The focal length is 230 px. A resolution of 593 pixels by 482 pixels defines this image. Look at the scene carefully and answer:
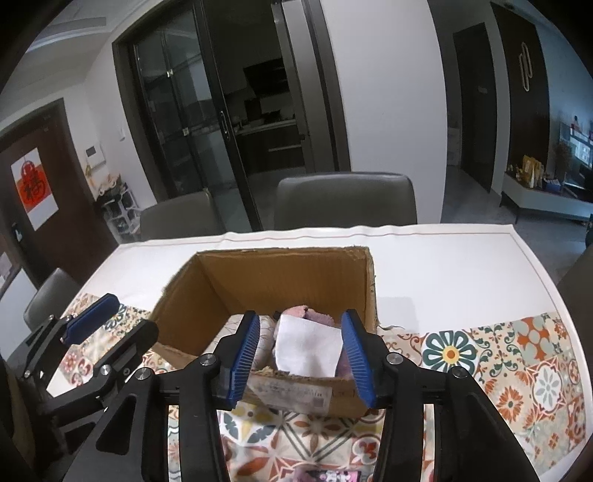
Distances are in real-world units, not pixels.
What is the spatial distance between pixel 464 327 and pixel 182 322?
0.403 meters

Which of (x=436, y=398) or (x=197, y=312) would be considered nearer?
(x=436, y=398)

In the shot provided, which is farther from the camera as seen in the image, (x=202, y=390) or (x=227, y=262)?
(x=227, y=262)

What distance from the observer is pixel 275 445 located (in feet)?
0.676

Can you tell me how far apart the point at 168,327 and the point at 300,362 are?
160mm

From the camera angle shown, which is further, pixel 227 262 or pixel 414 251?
pixel 414 251

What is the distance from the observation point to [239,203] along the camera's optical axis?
5.535ft

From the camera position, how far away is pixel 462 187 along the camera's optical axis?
6.938 feet

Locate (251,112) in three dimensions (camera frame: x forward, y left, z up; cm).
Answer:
(305.5, 76.7, 225.3)

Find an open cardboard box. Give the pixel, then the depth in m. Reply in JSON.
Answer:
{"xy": [259, 274], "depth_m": 0.288}

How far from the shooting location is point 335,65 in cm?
85.2

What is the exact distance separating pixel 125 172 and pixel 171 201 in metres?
1.442

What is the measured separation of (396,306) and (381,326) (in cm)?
4.6

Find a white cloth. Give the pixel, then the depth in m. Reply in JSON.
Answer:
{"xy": [310, 345], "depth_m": 0.218}

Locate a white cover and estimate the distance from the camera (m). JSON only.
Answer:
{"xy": [445, 267], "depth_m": 0.376}

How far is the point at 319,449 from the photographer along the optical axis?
7.68 inches

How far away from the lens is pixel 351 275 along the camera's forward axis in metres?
0.257

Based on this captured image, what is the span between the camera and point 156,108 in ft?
3.949

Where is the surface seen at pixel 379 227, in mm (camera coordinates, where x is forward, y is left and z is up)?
(537, -195, 69)

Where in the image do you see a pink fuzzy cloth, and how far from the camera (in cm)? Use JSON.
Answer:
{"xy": [319, 315], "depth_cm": 25.0}

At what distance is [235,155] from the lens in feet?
4.549

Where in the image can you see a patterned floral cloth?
[519,363]
